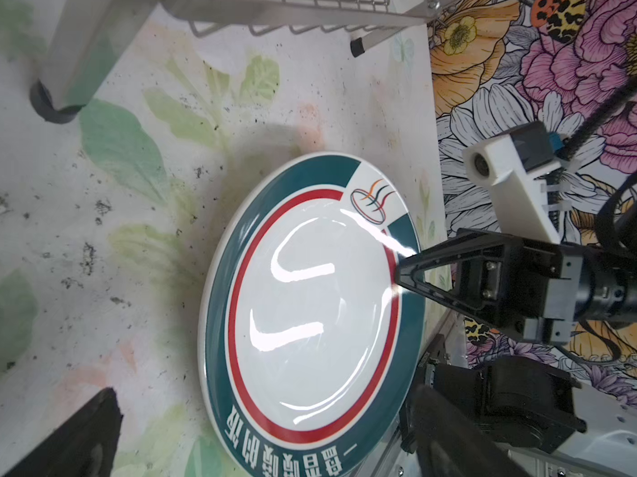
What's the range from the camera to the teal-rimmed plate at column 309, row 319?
Maybe 21.9 centimetres.
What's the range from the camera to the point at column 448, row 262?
Maybe 26.2 centimetres.
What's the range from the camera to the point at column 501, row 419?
Maybe 38.5 centimetres.
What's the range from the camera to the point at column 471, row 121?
Maybe 68.0 centimetres.
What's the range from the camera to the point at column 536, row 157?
Maybe 25.1 centimetres.
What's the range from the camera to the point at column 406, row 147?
Maybe 47.5 centimetres.
